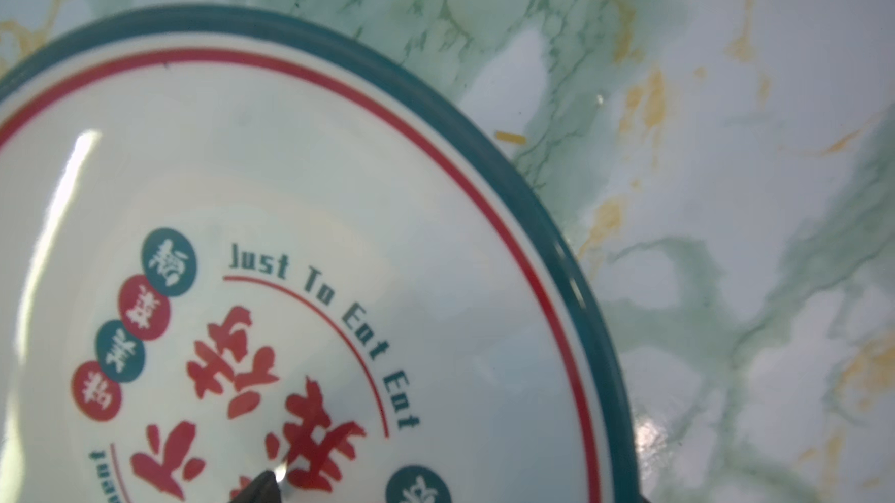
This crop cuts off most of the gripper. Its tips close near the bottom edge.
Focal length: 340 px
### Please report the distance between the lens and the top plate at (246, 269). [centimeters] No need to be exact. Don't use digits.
Nine centimetres

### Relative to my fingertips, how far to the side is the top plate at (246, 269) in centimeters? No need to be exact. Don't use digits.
Five centimetres left

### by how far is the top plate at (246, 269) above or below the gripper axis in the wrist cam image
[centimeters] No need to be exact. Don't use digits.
Five centimetres up

